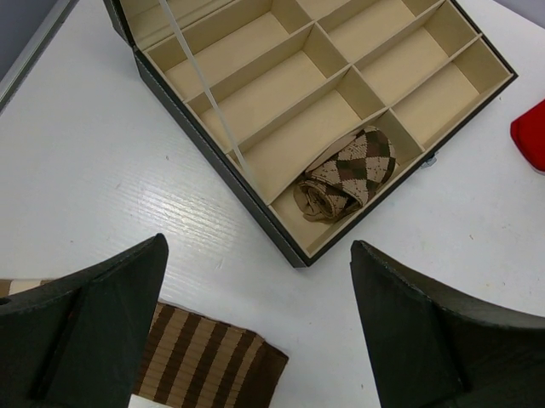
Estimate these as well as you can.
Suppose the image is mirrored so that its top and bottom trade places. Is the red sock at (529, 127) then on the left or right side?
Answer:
right
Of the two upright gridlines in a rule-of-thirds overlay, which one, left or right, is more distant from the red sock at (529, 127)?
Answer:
left
